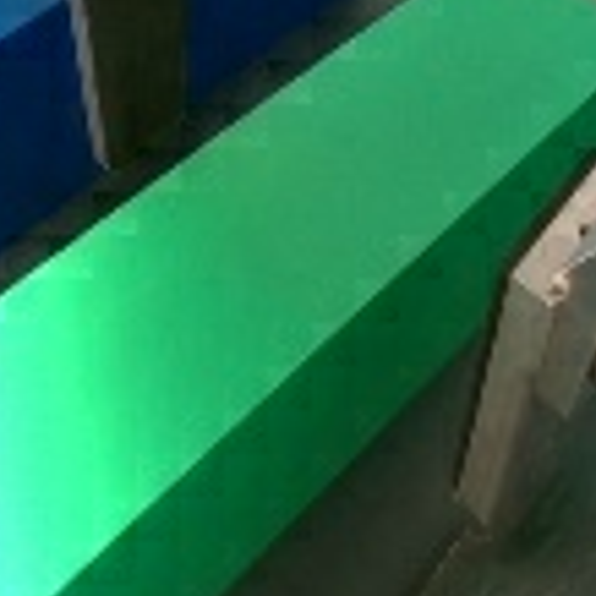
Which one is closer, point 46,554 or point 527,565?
point 46,554

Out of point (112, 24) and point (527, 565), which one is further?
point (112, 24)

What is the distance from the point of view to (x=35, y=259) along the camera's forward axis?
0.18 m

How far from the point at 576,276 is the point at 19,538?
0.248 feet

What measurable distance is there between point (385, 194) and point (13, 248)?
0.08 m

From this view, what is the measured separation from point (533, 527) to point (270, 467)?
44 mm

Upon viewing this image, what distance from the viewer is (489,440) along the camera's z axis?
0.427 feet

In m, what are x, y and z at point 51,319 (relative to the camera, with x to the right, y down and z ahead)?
(-0.037, 0.003, 0.128)

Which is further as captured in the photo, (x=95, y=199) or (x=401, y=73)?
(x=95, y=199)

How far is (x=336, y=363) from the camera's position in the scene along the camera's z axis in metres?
0.14

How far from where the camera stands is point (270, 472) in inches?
5.44

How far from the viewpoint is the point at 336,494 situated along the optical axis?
161mm

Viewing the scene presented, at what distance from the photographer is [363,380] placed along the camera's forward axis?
150 millimetres

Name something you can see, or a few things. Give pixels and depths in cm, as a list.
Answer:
- green bar (205,358): 12.8 cm

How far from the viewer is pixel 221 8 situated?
0.680 feet

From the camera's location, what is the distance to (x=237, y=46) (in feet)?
0.72

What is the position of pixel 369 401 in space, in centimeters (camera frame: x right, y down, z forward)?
(1.3, 1.5, 15.7)
